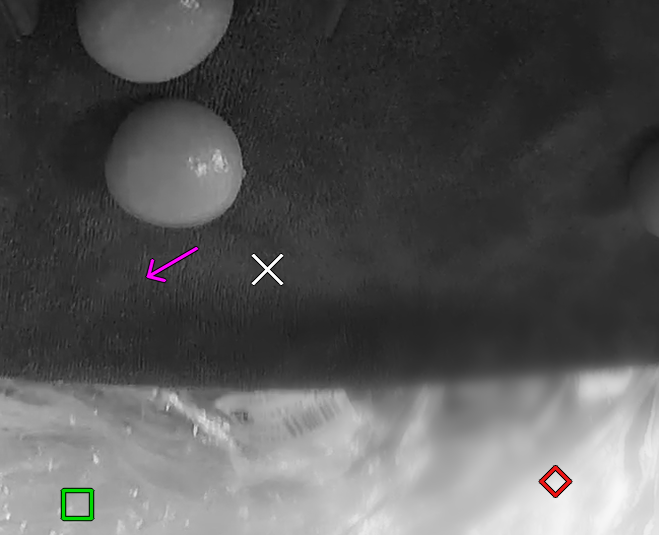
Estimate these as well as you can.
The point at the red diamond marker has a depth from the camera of 33.0 cm.
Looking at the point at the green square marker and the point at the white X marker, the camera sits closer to the point at the white X marker.
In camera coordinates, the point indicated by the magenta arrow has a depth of 19.9 cm.
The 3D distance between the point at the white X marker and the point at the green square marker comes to 14.8 cm.
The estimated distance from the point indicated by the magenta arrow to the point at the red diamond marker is 26.2 cm.
